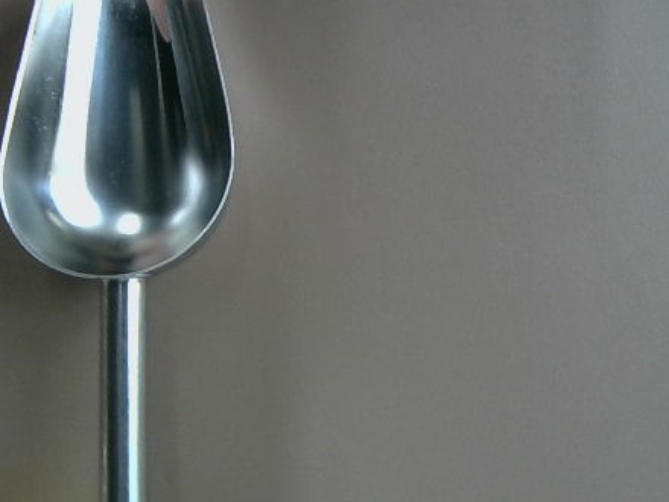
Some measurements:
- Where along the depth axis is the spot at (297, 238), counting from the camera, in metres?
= 0.329
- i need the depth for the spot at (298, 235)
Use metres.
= 0.328
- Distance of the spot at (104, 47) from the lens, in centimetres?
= 31.5
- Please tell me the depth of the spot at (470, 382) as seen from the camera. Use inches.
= 12.9
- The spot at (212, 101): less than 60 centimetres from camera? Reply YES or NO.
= YES
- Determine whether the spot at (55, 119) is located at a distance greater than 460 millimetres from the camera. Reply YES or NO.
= NO
